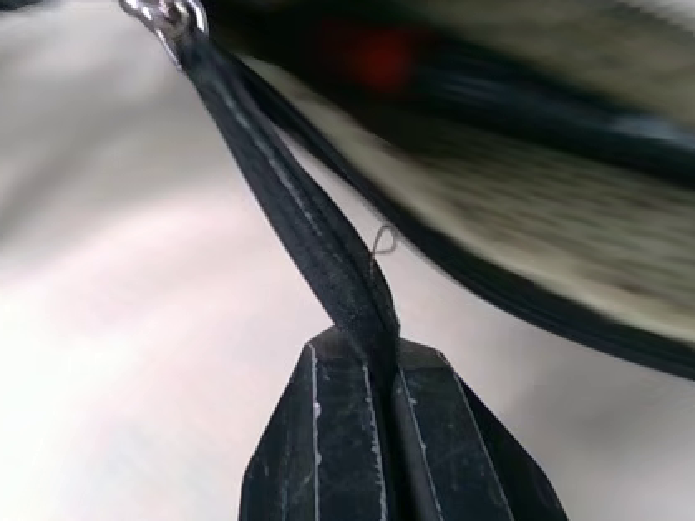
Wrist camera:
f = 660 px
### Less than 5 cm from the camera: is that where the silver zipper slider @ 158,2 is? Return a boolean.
False

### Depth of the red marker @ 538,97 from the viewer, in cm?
13.5 cm

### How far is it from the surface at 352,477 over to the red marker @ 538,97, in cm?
9.8 cm

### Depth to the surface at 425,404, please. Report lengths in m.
0.072 m

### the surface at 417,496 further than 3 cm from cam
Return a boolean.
True

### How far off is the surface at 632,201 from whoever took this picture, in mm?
135 mm

